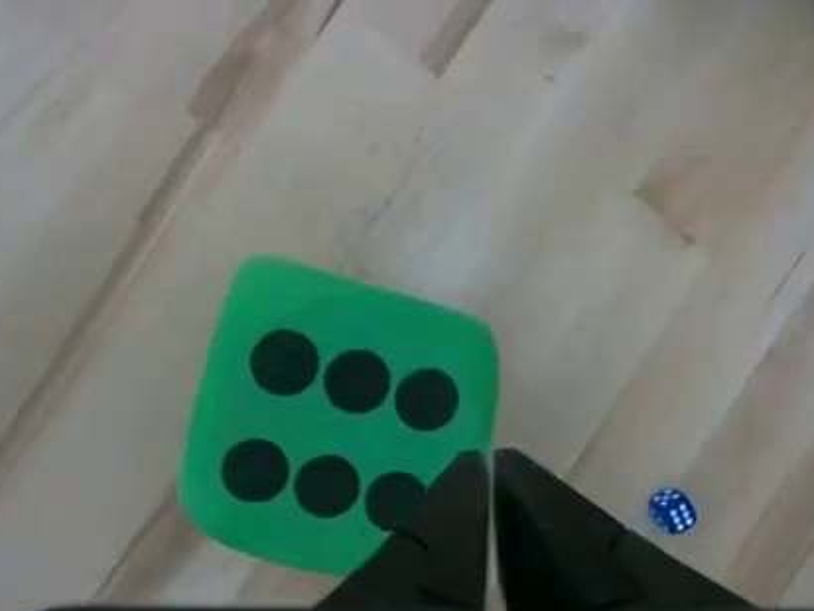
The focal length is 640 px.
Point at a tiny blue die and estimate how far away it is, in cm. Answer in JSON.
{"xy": [671, 505], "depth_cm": 26.3}
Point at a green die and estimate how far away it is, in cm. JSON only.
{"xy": [345, 401], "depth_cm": 16.1}
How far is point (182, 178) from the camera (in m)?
0.22
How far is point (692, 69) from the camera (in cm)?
25.3
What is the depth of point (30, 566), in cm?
22.7
